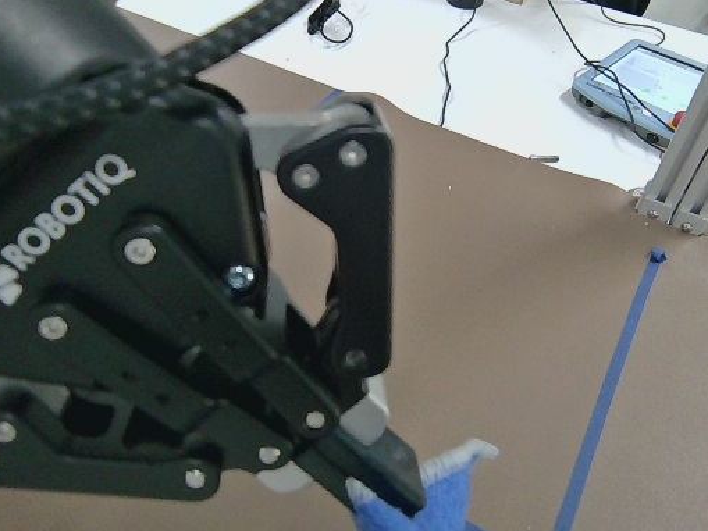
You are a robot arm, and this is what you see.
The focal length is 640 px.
**Question:** Let me know the depth of the point at 665,54.
**Answer:** 1.036 m

**Question:** Identify whichever of the point at 413,227 and the point at 616,34 lies farther from the camera.
**Answer:** the point at 616,34

**Question:** Which is nearer to the camera, would you say: the point at 280,478 or the point at 53,502?
**Answer:** the point at 280,478

**Question:** In three-dimensional space, how far apart are the point at 570,359 and the point at 616,34?
**Answer:** 0.846 m

**Question:** Does the point at 570,359 appear closer to the camera than the point at 551,205 in this picture? (yes/no)
**Answer:** yes

**Question:** Estimate, in the real 3D scene, the distance from the point at 665,54 to the point at 551,205.
**Answer:** 0.574 m

**Question:** I'm wondering how far the point at 53,502 is from the point at 280,478.
**Answer:** 0.328 m

